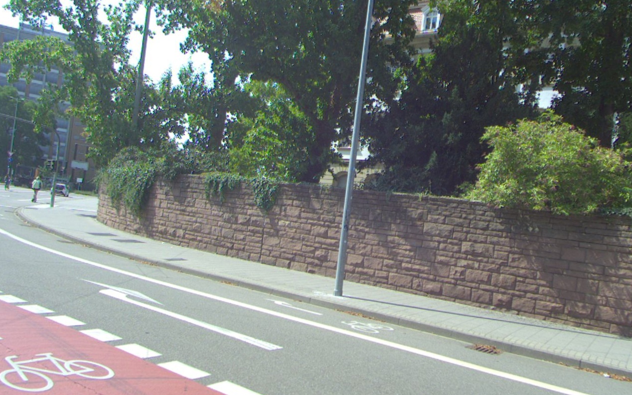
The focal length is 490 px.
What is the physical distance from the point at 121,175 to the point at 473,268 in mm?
15645

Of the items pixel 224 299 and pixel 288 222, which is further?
pixel 288 222

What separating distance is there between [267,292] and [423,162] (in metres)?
6.79

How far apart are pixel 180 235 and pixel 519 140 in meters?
11.3

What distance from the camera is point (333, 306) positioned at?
31.5 feet

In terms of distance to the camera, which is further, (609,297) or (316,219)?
(316,219)

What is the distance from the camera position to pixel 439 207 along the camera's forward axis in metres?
11.7

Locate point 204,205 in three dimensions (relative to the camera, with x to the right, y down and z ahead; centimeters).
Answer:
(-364, 26, 1655)

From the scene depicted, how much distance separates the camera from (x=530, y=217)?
10.4 m

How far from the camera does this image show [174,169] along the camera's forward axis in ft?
57.4

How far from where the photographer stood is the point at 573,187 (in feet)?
32.5

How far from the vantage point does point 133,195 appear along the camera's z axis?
19.2 meters

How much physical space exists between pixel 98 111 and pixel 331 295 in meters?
24.3

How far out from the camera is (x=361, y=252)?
12.9 m

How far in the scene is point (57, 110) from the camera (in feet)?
99.2

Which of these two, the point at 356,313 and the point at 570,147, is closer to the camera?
the point at 356,313

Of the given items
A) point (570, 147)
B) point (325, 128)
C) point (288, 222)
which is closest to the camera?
point (570, 147)

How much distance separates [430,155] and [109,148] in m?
19.6

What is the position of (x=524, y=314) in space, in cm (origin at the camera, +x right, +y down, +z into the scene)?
(450, 242, 1029)

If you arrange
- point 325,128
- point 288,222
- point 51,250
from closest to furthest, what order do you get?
1. point 51,250
2. point 288,222
3. point 325,128

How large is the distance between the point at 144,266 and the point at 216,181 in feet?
15.1

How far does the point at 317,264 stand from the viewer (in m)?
13.7

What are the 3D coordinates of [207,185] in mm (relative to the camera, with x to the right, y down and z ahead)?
(-3510, -366, 16353)
